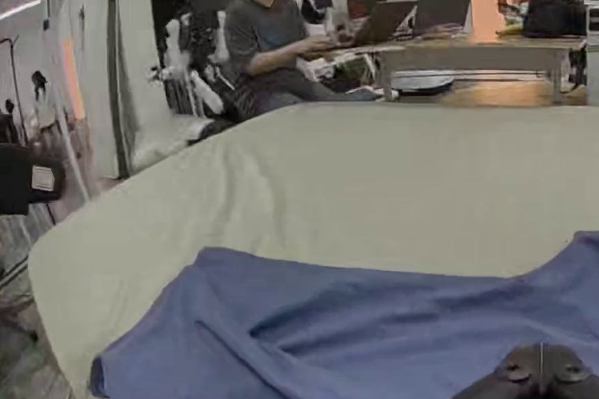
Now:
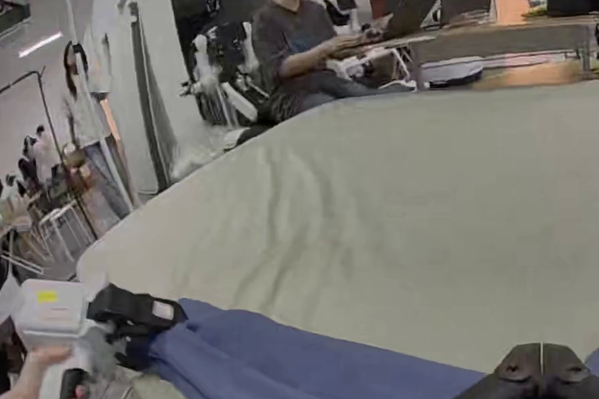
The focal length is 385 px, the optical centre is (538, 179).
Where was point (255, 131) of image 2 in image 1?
[218, 125]
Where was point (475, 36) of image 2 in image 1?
[447, 50]
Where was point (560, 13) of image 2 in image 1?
[535, 34]
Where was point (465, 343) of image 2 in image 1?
[418, 387]
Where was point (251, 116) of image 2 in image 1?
[216, 109]
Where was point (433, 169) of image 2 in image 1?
[394, 188]
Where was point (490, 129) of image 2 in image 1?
[456, 148]
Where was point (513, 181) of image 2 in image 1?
[476, 208]
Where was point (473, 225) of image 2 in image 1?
[432, 254]
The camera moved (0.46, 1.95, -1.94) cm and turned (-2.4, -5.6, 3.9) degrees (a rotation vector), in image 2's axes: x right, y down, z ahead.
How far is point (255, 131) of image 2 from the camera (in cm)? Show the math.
Match in image 1: (218, 125)
Lens distortion: too large to triangulate
Depth ≈ 244.7 cm
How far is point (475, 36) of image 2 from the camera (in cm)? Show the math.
Match in image 1: (447, 50)
Lens distortion: too large to triangulate
Depth ≈ 128.7 cm
